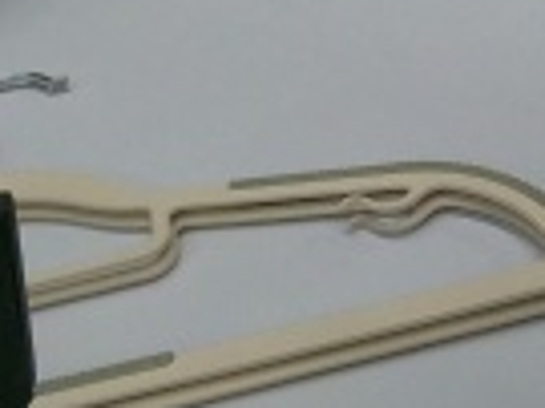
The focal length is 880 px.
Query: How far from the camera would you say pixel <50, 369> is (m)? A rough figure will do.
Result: 0.28 metres
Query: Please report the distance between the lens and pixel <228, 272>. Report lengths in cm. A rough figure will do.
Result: 30 centimetres
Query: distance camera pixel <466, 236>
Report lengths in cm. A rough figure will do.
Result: 29 centimetres
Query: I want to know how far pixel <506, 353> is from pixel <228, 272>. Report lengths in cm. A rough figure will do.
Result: 10 centimetres
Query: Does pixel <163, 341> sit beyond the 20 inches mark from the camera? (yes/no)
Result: no
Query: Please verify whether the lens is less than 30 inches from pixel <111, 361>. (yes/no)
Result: yes
